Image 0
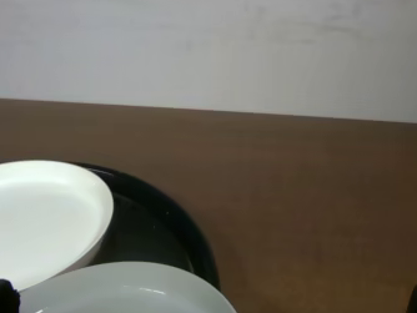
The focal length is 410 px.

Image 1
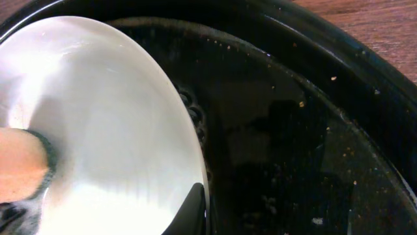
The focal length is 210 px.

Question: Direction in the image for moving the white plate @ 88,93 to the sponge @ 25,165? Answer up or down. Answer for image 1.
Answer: down

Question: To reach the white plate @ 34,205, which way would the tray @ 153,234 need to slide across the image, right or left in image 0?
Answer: left

